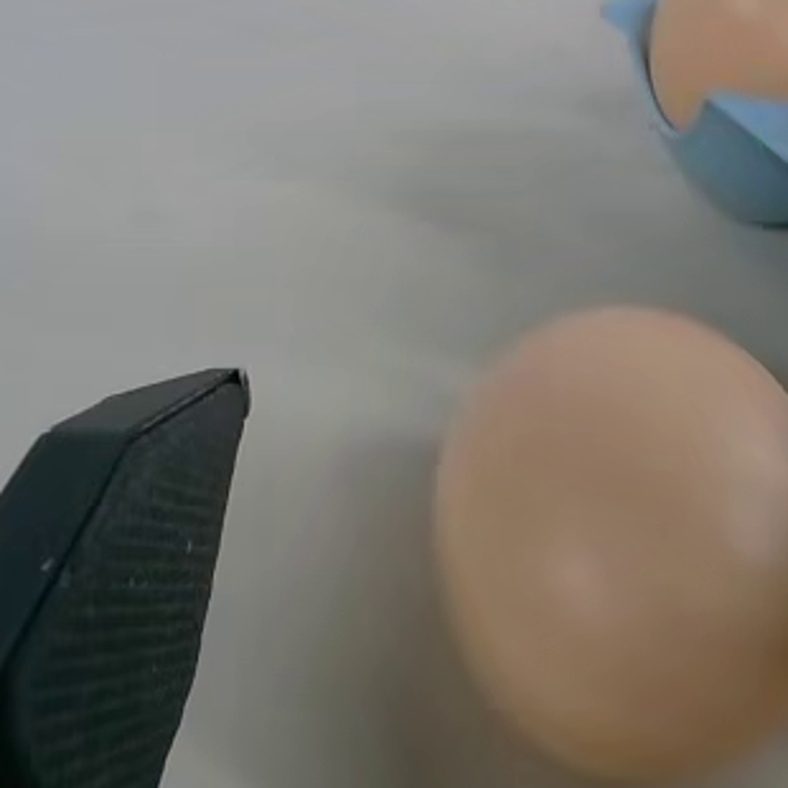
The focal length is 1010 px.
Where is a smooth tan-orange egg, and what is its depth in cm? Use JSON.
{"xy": [639, 535], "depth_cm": 8.9}
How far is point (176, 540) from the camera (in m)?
0.082
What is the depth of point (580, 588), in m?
0.089
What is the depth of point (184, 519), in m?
0.083
